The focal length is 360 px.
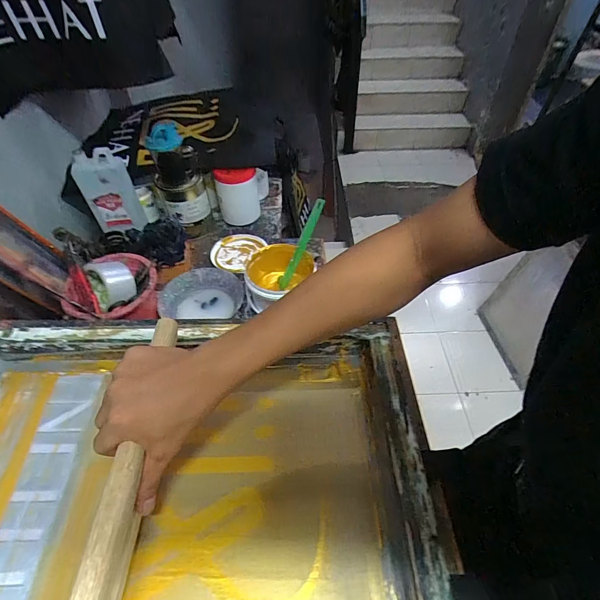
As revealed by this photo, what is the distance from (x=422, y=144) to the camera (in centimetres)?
257.8

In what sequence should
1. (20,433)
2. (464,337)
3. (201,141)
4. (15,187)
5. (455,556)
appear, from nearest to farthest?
(455,556), (20,433), (15,187), (201,141), (464,337)

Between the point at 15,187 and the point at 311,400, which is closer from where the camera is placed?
the point at 311,400

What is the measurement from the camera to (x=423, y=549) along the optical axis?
1.026ft

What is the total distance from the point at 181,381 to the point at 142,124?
966mm

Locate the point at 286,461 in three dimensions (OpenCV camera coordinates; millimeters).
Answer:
(-15, 180, 396)

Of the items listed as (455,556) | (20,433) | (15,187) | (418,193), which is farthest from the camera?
(418,193)

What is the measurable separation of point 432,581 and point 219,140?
95.5 cm

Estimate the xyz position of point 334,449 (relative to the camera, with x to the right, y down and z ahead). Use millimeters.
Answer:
(39, 170, 404)

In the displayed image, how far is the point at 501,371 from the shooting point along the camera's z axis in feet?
4.862

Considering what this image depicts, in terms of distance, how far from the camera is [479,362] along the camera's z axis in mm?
1519

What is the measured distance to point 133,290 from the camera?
0.637 m

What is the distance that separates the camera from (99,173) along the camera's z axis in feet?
2.489

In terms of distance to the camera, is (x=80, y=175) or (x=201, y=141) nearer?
(x=80, y=175)

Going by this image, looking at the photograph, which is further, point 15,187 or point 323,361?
point 15,187

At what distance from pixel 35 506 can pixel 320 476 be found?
29.4cm

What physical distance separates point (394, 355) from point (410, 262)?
158mm

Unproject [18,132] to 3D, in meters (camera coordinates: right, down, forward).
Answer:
(-0.578, -0.343, 0.728)

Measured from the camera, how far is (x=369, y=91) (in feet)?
8.053

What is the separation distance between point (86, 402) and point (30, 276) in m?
0.346

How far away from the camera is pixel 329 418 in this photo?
16.95 inches

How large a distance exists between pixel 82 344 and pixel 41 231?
18.77 inches

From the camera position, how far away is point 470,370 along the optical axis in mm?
1501
